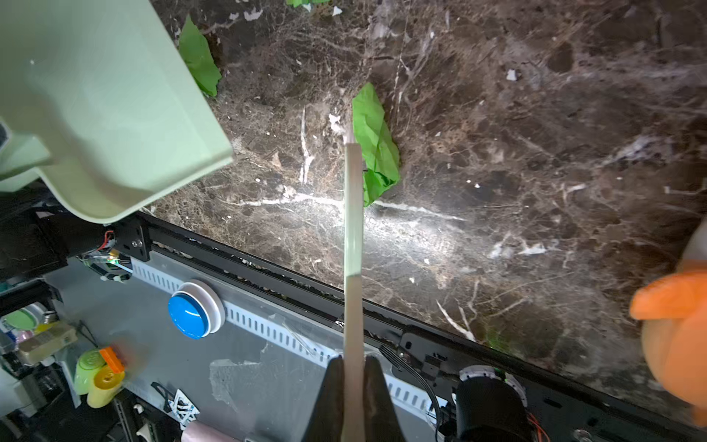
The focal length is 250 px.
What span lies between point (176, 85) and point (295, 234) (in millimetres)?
176

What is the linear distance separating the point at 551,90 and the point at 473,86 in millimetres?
52

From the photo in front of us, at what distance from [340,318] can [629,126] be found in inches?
12.03

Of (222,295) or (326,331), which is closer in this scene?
(326,331)

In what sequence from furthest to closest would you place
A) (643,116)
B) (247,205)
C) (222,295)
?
1. (222,295)
2. (247,205)
3. (643,116)

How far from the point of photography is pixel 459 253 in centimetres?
24.0

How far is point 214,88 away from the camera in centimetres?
26.9

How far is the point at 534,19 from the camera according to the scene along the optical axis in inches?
6.76

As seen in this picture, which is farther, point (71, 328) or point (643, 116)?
point (71, 328)

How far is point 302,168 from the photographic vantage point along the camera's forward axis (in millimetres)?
268

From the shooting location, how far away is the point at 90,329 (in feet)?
1.917

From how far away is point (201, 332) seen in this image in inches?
14.41

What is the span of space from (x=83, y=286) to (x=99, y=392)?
24.6 cm

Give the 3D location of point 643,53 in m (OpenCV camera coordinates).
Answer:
(0.188, -0.107, 0.160)

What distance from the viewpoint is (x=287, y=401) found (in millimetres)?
408

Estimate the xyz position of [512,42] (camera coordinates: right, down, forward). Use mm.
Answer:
(117, -127, 179)

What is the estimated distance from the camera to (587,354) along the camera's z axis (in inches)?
9.02

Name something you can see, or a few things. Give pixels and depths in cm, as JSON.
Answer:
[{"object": "green paper scrap", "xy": [376, 146], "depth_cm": 21.0}]
